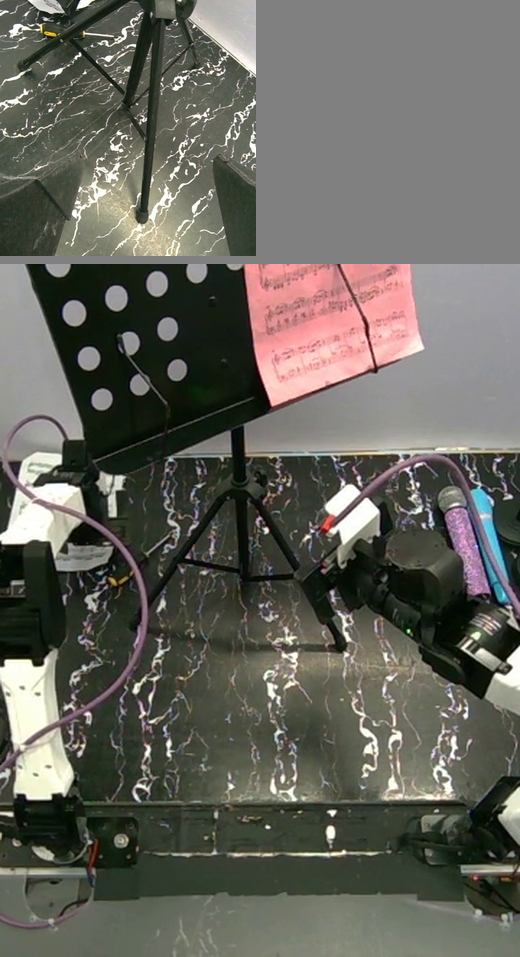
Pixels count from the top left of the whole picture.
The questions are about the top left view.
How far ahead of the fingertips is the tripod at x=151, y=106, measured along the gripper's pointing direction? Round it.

~12 centimeters

